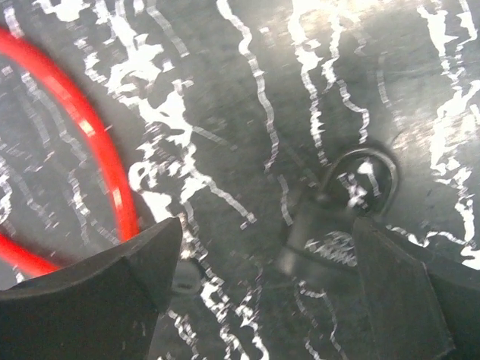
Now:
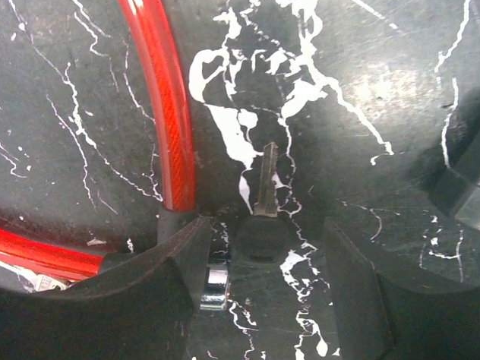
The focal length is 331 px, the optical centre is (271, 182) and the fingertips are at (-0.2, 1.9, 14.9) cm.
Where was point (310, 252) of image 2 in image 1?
[220, 284]
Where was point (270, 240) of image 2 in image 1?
[188, 274]
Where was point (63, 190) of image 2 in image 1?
[72, 239]
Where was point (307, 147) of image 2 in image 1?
[202, 216]
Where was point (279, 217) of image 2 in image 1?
[192, 261]
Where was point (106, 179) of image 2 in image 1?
[93, 233]
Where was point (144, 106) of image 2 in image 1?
[109, 193]
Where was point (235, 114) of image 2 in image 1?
[158, 196]
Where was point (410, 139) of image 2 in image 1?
[262, 212]
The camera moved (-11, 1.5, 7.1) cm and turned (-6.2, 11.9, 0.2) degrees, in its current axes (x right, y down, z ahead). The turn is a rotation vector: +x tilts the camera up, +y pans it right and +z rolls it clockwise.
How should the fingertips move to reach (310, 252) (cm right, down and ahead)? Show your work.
Match in image 1: (220, 284)
Lens distortion: small
Corrected for the turn = (220, 284) rotated by (6.2, -11.9, -0.2) degrees = (149, 251)
Disparity in x = 149 - 310 = -161 px
Pixels from centre = 149 - 271 = -122 px
Depth = (focal length * move right - pixels from centre * move ahead) / disparity = (331 * (-11) - (-122) * 7.1) / (-161) = (-3641 - (-866.2)) / (-161) = -2774.8 / (-161) = 17.2 cm
Right of the camera = (x - centre x) * depth / focal length = (310 - 271) * 17.2 / 331 = 2.0 cm
Down from the camera = (y - centre y) * depth / focal length = (252 - 182) * 17.2 / 331 = 3.6 cm
From the fingertips = (right, down, depth) - fingertips = (2.0, 3.6, 17.2) - (-0.2, 1.9, 14.9) = (2.2, 1.7, 2.3) cm
Would the fingertips close on that exact spot? no
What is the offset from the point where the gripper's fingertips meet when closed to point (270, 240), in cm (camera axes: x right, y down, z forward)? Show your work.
Match in image 1: (188, 274)
Lens distortion: small
Corrected for the turn = (188, 274) rotated by (6.2, -11.9, -0.2) degrees = (113, 242)
Disparity in x = 113 - 270 = -157 px
Pixels from centre = 113 - 271 = -158 px
Depth = (focal length * move right - pixels from centre * move ahead) / disparity = (331 * (-11) - (-158) * 7.1) / (-157) = (-3641 - (-1121.8)) / (-157) = -2519.2 / (-157) = 16.0 cm
Right of the camera = (x - centre x) * depth / focal length = (270 - 271) * 16.0 / 331 = 0.0 cm
Down from the camera = (y - centre y) * depth / focal length = (240 - 182) * 16.0 / 331 = 2.8 cm
From the fingertips = (right, down, depth) - fingertips = (0.0, 2.8, 16.0) - (-0.2, 1.9, 14.9) = (0.2, 0.9, 1.1) cm
Would the fingertips close on that exact spot? maybe
